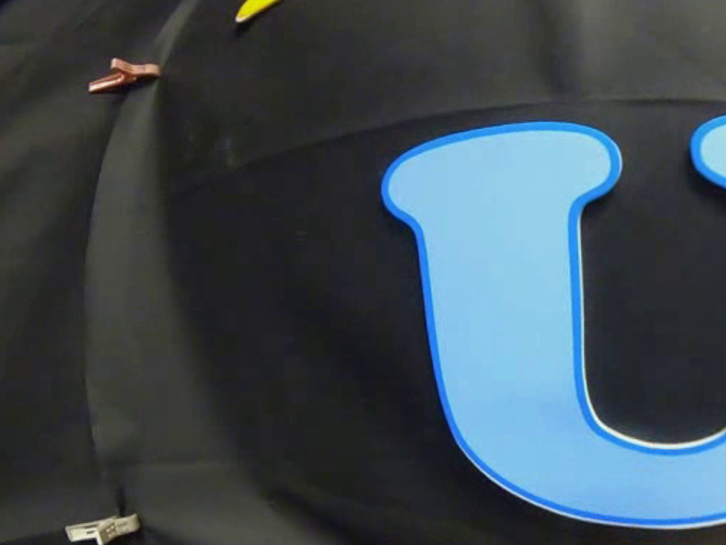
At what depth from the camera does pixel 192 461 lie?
21.11 inches

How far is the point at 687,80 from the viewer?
0.208 meters

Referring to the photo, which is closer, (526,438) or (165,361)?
(526,438)

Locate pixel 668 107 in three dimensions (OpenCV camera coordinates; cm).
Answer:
(16.2, -12.3, 21.6)

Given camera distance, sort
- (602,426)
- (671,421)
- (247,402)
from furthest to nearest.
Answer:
(247,402)
(602,426)
(671,421)

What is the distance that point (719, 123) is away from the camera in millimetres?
197

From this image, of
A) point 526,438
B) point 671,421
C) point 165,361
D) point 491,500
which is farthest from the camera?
point 165,361

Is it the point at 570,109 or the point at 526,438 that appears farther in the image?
the point at 526,438

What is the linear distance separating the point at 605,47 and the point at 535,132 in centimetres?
8.4

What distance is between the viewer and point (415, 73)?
327mm

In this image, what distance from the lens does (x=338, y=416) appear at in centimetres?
41.4

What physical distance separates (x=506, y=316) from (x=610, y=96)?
0.579 ft

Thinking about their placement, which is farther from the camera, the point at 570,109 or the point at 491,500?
the point at 491,500

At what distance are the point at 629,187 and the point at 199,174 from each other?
0.451 meters

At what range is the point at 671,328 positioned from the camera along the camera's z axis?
22.2 cm

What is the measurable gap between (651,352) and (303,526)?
1.586 feet

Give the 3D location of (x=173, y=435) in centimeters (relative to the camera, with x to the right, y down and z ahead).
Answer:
(-26.2, 21.3, 54.0)

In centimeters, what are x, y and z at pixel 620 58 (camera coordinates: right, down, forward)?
(13.9, -16.5, 23.3)

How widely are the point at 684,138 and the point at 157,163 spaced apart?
597mm

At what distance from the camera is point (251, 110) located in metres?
0.450

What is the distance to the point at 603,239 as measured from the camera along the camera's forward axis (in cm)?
24.7

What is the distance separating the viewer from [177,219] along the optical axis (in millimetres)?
552

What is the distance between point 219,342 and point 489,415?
0.339m
